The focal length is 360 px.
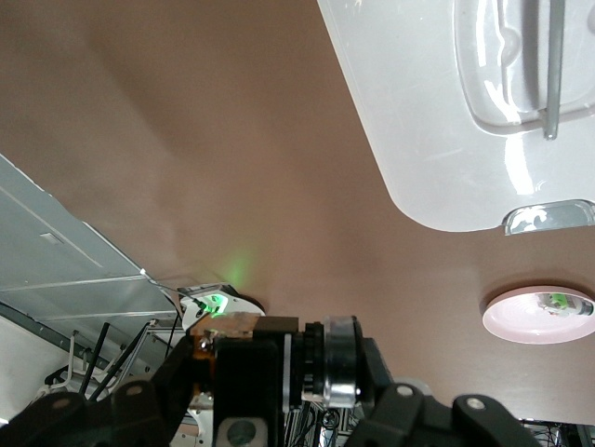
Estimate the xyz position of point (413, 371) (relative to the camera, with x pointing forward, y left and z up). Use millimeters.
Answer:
(954, -300, -382)

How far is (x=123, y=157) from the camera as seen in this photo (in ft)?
1.840

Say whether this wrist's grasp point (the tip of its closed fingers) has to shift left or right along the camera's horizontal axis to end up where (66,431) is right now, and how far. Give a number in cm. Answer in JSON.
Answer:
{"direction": "left", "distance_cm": 5.3}

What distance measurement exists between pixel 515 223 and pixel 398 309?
1.534ft

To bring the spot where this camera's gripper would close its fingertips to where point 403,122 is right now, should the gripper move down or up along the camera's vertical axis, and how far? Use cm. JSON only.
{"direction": "up", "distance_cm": 13.8}

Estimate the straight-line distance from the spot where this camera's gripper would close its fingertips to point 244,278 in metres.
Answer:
0.610

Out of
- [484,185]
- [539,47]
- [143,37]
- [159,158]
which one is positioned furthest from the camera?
[159,158]

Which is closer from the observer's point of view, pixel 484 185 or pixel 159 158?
pixel 484 185

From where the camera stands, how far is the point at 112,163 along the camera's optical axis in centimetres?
57.5

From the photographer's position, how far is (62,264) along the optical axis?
271.0 cm

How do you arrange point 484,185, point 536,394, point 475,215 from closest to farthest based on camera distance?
point 484,185
point 475,215
point 536,394

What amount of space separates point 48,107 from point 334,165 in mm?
418

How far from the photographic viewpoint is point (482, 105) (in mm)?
242

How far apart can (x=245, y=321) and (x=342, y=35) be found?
184 millimetres

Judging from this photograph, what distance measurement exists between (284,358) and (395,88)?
7.67 inches

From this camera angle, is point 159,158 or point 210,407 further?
point 159,158

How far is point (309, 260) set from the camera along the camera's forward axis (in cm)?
66.7

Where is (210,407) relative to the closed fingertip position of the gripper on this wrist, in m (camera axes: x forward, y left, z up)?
(-0.031, 0.023, -0.005)

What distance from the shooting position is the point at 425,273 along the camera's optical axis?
2.061 feet

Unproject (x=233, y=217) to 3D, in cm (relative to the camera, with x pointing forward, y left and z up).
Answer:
(61.5, 11.4, 1.7)

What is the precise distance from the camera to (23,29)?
43.0cm

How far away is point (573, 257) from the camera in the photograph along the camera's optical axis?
1.742ft

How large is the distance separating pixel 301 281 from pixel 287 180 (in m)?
0.269

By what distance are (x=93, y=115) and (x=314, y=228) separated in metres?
0.367

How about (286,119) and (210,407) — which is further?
(286,119)

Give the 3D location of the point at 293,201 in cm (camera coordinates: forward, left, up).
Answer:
(55.9, 1.1, 4.0)

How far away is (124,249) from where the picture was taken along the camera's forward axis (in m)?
0.771
